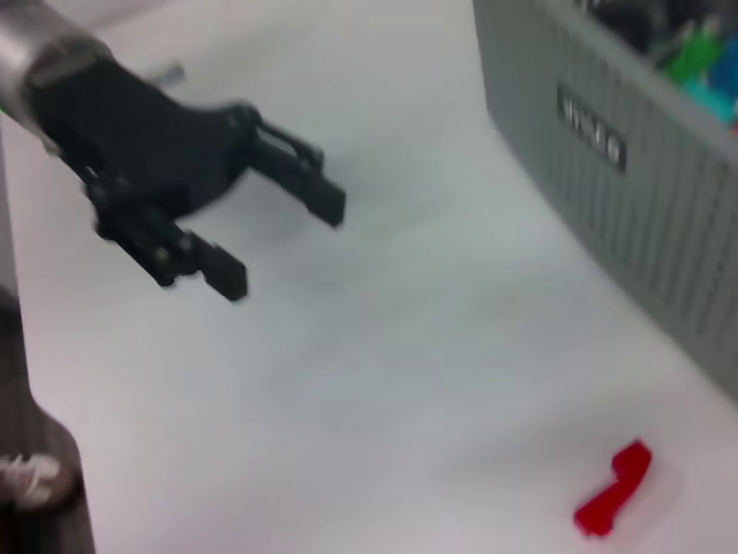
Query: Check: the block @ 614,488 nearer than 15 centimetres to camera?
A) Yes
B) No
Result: B) No
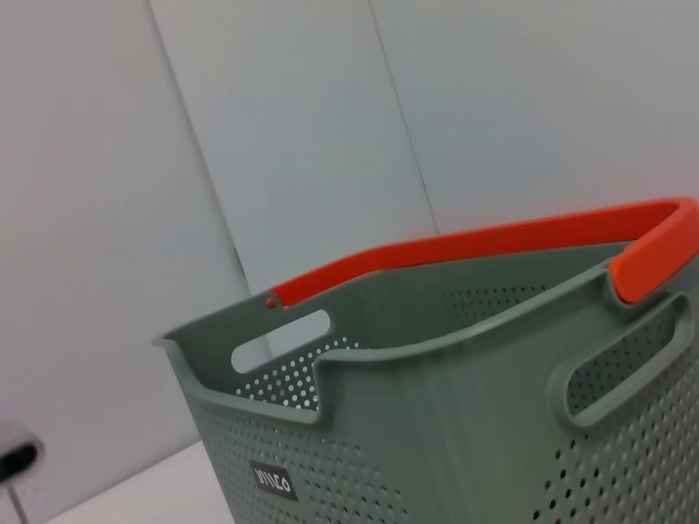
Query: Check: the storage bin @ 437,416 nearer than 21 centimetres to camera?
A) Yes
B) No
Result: B) No
